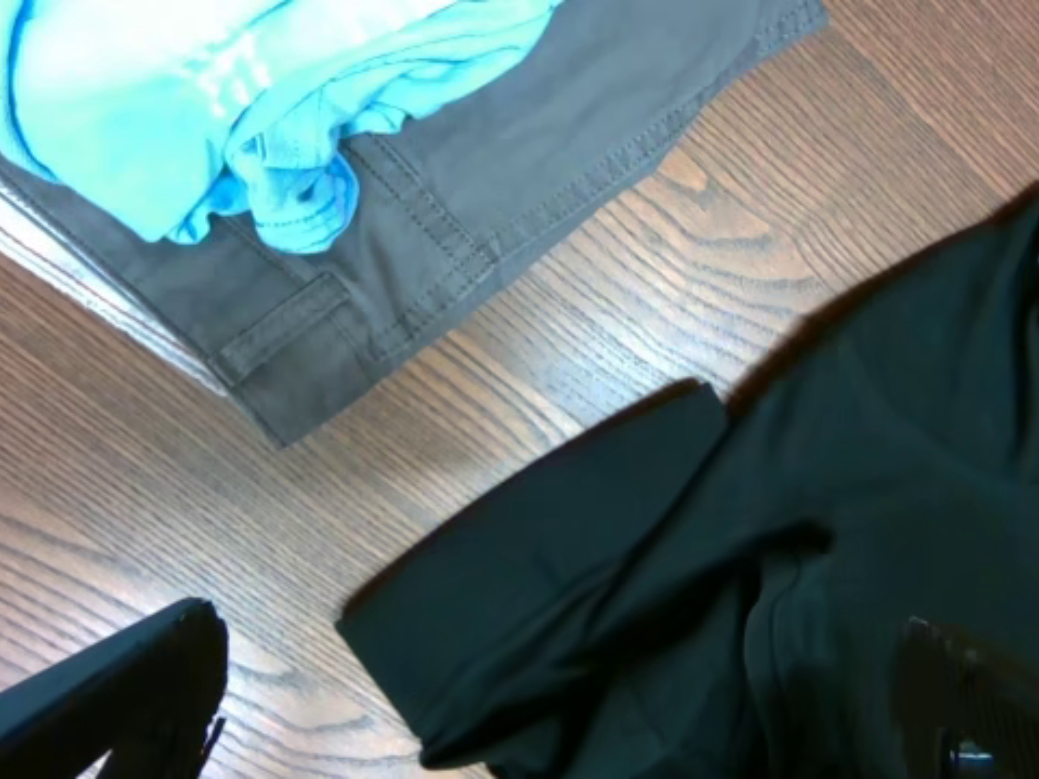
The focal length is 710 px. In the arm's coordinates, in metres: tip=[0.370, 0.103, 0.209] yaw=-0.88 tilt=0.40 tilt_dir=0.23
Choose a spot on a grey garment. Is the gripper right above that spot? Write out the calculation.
Grey garment: at (490, 176)
Going straight down, the gripper lands at: (471, 420)
Error right in the picture ≈ 0.004 m
Error up in the picture ≈ 0.091 m
Picture right, in the arm's axes = (cos(yaw), sin(yaw)) = (cos(-0.88), sin(-0.88)) = (0.637, -0.771)
Picture up, in the arm's axes = (-sin(yaw), cos(yaw)) = (0.771, 0.637)
Move = error right · picture right + error up · picture up = 0.004 · (0.637, -0.771) + 0.091 · (0.771, 0.637) = (0.073, 0.055) m
Target = tip + move = (0.370, 0.103) + (0.073, 0.055) = (0.443, 0.158) m
Length of the move = √(0.073² + 0.055²) = 0.091 m
Lined up (within 0.02 m)? 0.091 ≥ 0.02, so no
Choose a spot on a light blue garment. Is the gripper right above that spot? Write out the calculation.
Light blue garment: at (178, 104)
Going straight down, the gripper lands at: (471, 420)
Error right in the picture ≈ -0.087 m
Error up in the picture ≈ 0.105 m
Picture right, in the arm's axes = (cos(yaw), sin(yaw)) = (cos(-0.88), sin(-0.88)) = (0.637, -0.771)
Picture up, in the arm's axes = (-sin(yaw), cos(yaw)) = (0.771, 0.637)
Move = error right · picture right + error up · picture up = -0.087 · (0.637, -0.771) + 0.105 · (0.771, 0.637) = (0.026, 0.134) m
Target = tip + move = (0.370, 0.103) + (0.026, 0.134) = (0.396, 0.237) m
Length of the move = √(0.026² + 0.134²) = 0.136 m
Lined up (within 0.02 m)? 0.136 ≥ 0.02, so no
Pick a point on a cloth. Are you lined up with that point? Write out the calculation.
Cloth: at (639, 619)
Going straight down, the gripper lands at: (471, 420)
Error right in the picture ≈ 0.074 m
Error up in the picture ≈ -0.090 m
Picture right, in the arm's axes = (cos(yaw), sin(yaw)) = (cos(-0.88), sin(-0.88)) = (0.637, -0.771)
Picture up, in the arm's axes = (-sin(yaw), cos(yaw)) = (0.771, 0.637)
Move = error right · picture right + error up · picture up = 0.074 · (0.637, -0.771) + (-0.090) · (0.771, 0.637) = (-0.022, -0.114) m
Target = tip + move = (0.370, 0.103) + (-0.022, -0.114) = (0.348, -0.011) m
Length of the move = √((-0.022)² + (-0.114)²) = 0.116 m
Lined up (within 0.02 m)? 0.116 ≥ 0.02, so no
